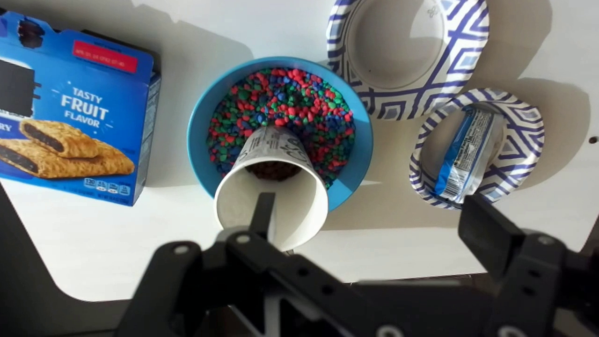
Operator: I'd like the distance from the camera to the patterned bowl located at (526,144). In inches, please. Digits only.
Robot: 15.2
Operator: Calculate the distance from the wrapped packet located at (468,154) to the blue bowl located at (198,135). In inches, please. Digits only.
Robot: 11.5
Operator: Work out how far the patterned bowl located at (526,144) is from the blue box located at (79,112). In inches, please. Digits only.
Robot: 18.3
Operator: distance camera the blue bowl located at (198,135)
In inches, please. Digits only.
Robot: 12.8
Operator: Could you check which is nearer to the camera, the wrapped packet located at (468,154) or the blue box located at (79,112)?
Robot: blue box
